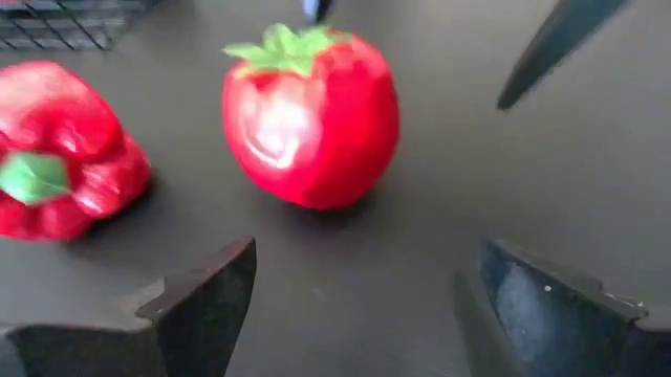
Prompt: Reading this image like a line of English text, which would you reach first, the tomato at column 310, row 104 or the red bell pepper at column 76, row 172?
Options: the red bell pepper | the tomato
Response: the red bell pepper

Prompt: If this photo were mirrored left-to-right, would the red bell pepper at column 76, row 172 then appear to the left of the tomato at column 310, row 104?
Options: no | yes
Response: no

